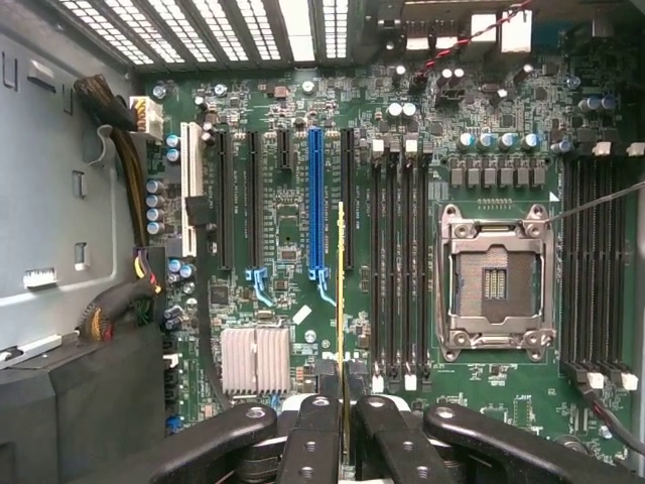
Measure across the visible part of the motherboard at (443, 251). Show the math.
True size ≈ 30.7 cm
Edges: (165, 251), (632, 251)
Size in pixels = 632 - 165 = 467 px
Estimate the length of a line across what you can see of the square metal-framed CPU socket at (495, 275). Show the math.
True size ≈ 8.4 cm
Edges: (495, 220), (495, 349)
Size in pixels = 349 - 220 = 129 px
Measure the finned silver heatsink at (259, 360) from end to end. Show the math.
True size ≈ 4.4 cm
Edges: (222, 360), (288, 360)
Size in pixels = 288 - 222 = 66 px
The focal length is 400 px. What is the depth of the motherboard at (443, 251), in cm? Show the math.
Depth = focal length * true size / size in pixels = 400 * 30.7 / 467 = 26.3 cm
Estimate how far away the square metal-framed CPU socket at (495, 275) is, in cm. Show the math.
Depth = focal length * true size / size in pixels = 400 * 8.4 / 129 = 26.0 cm
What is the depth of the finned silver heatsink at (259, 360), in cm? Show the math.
Depth = focal length * true size / size in pixels = 400 * 4.4 / 66 = 26.7 cm
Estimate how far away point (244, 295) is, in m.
0.267
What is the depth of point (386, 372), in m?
0.260
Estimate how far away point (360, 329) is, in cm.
26.5
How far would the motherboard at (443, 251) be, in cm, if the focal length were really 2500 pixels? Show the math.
Depth = focal length * true size / size in pixels = 2500 * 30.7 / 467 = 164.3 cm
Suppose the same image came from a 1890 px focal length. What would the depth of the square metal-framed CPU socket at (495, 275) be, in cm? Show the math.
Depth = focal length * true size / size in pixels = 1890 * 8.4 / 129 = 123.1 cm
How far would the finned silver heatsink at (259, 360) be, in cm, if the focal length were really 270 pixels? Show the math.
Depth = focal length * true size / size in pixels = 270 * 4.4 / 66 = 18.0 cm
